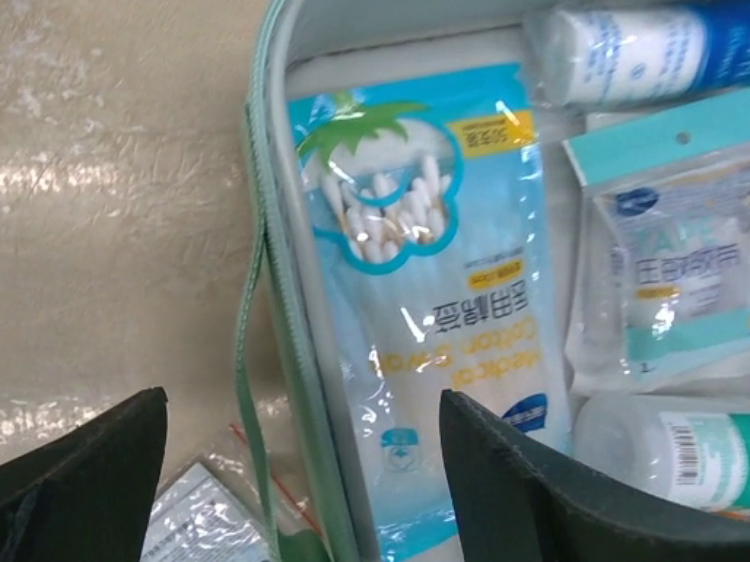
- What advance is still needed to bring the fingertips level with the blue label at <747, 24>? No need to be exact.
- 117 mm
- distance from camera to the packet at <682, 272>? No need to be exact.
- 204 mm
- Should you shift left or right to be lined up with the blue label at <747, 24>?
- right
- Give the horizontal offset in the image from the fingertips to the packet at <682, 272>. No need to be exact.
- right by 135 mm
